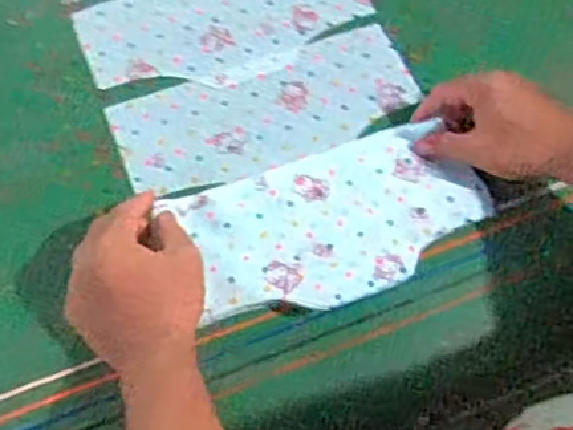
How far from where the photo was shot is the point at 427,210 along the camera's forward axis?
2.257 ft

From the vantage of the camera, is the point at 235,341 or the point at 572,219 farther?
the point at 572,219

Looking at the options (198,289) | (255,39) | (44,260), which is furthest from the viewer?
(255,39)

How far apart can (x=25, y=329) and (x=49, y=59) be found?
0.888 feet

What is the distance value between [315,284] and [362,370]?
0.263 ft

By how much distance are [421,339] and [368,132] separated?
201mm

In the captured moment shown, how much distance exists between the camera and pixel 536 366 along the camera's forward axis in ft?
2.18

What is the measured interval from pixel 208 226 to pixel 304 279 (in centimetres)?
9.3

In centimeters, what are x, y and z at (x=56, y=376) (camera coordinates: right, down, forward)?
(-18.1, 12.7, 61.2)

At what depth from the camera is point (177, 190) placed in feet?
2.29

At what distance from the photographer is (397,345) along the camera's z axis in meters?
0.65

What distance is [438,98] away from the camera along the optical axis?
718mm

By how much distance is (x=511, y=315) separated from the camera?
2.224 ft

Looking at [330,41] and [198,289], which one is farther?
[330,41]

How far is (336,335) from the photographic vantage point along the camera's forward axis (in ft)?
2.12

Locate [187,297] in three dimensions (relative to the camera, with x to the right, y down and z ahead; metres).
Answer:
(-0.074, 0.062, 0.583)

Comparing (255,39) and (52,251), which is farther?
(255,39)

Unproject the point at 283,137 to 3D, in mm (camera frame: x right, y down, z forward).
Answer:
(-3, -72, 727)

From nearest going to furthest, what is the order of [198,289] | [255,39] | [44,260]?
[198,289] < [44,260] < [255,39]

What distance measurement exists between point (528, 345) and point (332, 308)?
0.17 meters

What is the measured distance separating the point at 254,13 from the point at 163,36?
9.6 centimetres

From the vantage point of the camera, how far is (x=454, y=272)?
2.219 ft

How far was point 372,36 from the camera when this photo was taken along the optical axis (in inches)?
31.08
